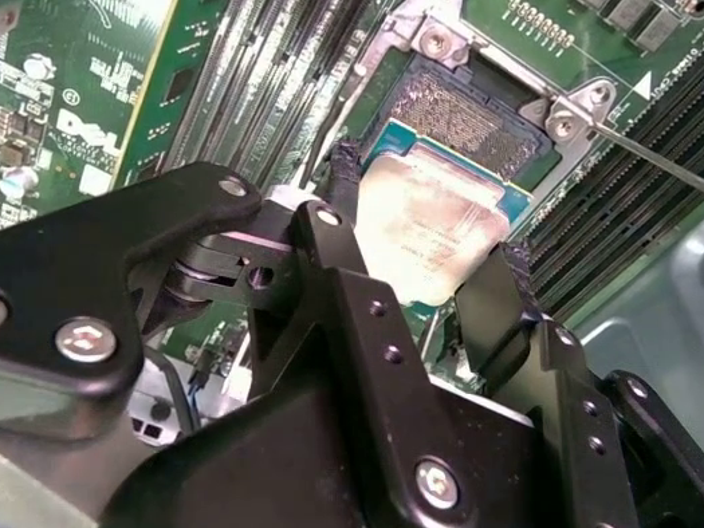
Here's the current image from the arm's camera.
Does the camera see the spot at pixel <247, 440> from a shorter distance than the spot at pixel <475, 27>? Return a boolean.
True
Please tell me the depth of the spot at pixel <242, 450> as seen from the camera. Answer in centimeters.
~6.2 centimeters
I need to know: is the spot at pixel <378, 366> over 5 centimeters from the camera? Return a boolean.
True
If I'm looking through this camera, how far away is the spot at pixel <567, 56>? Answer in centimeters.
~14.9 centimeters
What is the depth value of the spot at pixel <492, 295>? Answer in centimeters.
~14.0 centimeters
